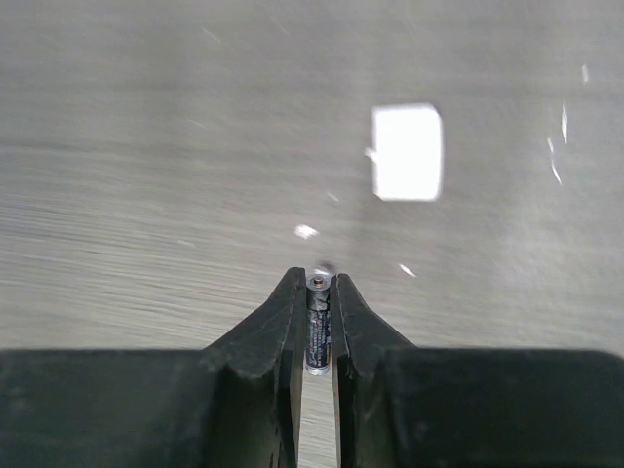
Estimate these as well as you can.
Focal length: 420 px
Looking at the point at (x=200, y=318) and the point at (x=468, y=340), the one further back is the point at (x=200, y=318).
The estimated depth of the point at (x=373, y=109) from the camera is 239 mm.
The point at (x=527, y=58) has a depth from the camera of 215 mm.
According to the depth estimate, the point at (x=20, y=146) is 307 mm from the camera.
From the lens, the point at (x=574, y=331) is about 229 mm away.
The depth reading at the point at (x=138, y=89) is 276 mm.
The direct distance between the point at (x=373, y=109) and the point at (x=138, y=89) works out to 153 mm.
